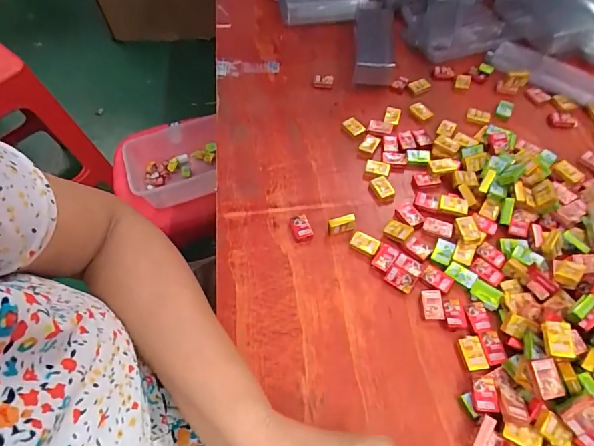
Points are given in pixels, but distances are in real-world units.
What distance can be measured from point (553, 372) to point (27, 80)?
111.2cm

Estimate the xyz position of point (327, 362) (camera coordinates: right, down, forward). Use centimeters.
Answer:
(2.5, 11.3, 31.6)

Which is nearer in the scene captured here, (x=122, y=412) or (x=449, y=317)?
(x=122, y=412)

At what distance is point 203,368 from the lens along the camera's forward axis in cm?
24.6

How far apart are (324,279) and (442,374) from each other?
0.403ft

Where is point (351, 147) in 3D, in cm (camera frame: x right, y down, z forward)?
(6.0, -8.4, 43.6)

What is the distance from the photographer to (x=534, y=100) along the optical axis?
462mm

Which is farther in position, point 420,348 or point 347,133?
point 347,133

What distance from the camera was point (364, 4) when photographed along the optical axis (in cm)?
57.2

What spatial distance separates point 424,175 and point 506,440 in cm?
24.1

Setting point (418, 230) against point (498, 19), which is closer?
point (418, 230)

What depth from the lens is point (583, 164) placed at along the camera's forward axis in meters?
0.414

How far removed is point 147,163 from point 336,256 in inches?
22.22

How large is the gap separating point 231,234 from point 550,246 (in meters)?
0.290

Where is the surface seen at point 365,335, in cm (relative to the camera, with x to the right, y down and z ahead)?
(5.7, 9.4, 32.7)

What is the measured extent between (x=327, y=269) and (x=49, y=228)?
21.8 centimetres

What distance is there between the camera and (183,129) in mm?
831

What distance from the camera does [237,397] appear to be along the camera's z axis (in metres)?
0.236

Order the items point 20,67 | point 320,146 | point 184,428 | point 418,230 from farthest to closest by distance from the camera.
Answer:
point 20,67
point 320,146
point 418,230
point 184,428

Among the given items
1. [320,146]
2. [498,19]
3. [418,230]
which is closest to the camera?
[418,230]

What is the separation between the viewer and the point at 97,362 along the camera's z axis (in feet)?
0.741

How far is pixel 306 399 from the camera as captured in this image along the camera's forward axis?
0.301 metres

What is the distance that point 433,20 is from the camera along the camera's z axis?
52.5 cm
